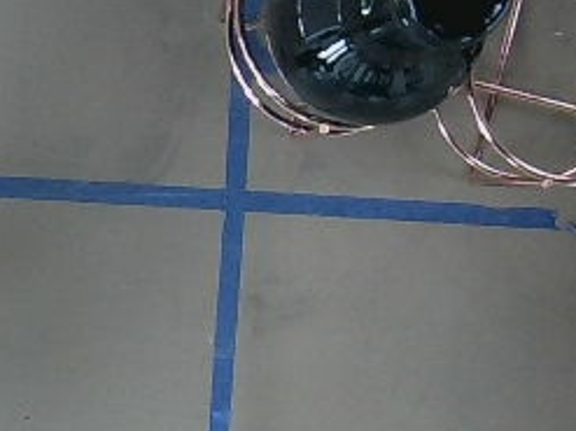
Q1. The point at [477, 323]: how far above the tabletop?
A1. 0.0 in.

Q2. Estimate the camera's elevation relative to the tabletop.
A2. 20.1 in.

